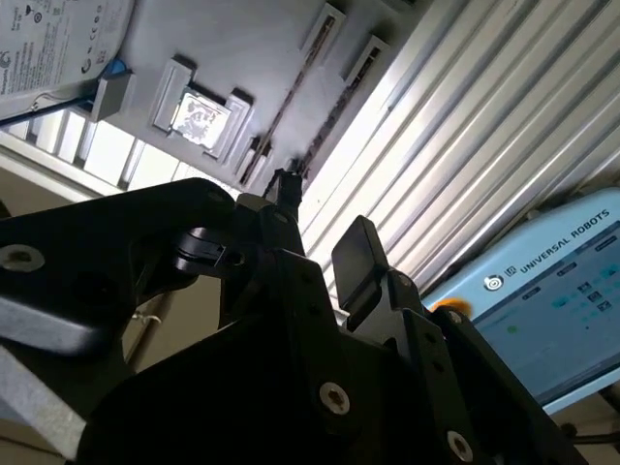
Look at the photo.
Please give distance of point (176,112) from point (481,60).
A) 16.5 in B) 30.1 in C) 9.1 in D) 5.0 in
C)
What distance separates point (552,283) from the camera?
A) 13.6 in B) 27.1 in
A)
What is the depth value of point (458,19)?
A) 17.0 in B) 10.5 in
B)
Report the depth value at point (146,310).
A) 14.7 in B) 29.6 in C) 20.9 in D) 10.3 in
C)
